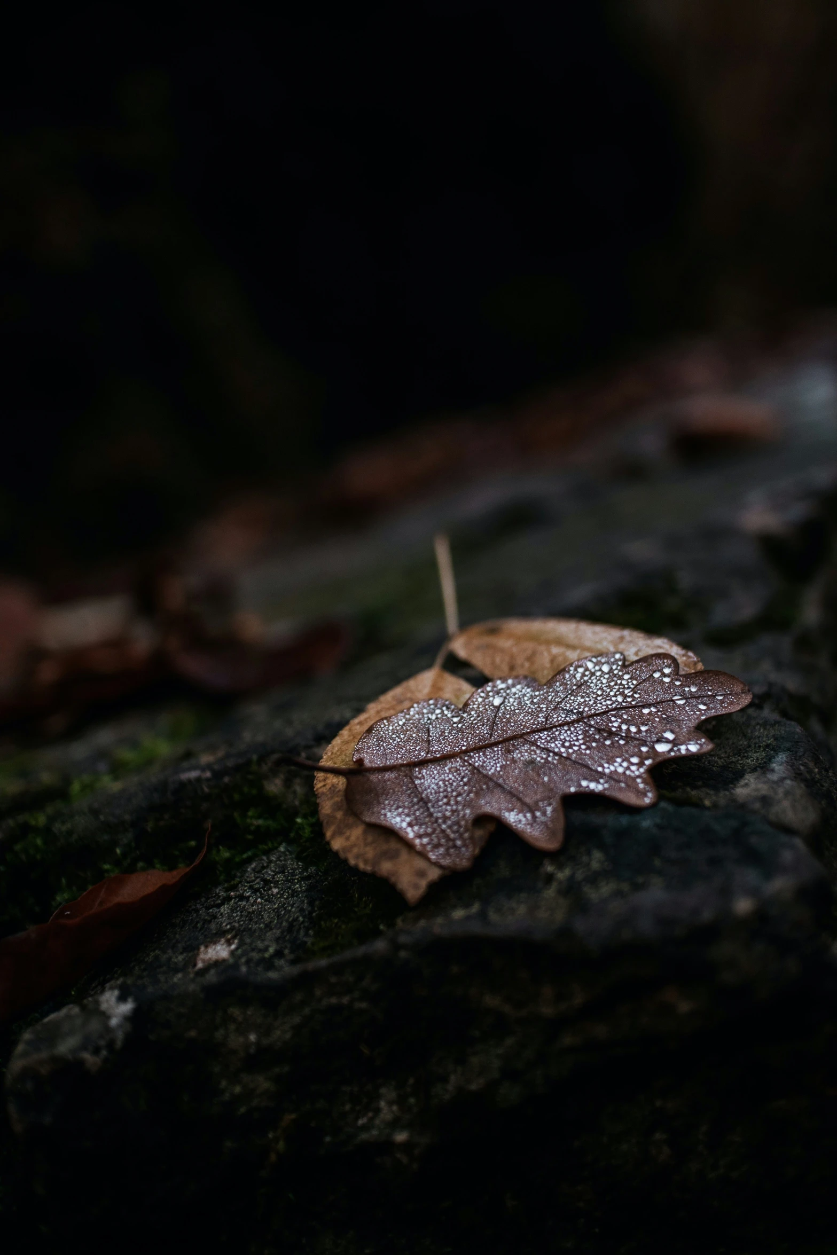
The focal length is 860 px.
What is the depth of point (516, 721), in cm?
18.3
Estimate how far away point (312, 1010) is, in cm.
16.5
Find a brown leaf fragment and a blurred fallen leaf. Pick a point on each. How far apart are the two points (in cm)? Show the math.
Brown leaf fragment: pixel (531, 751), depth ≈ 17.6 cm
Blurred fallen leaf: pixel (554, 646), depth ≈ 21.4 cm
Gap across the image ≈ 2.3 cm
Depth gap = 21.4 − 17.6 = 3.8 cm
Distance = √(gap across the image² + depth gap²) = √(2.3² + 3.8²) = 4.4 cm
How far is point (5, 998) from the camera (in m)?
0.180
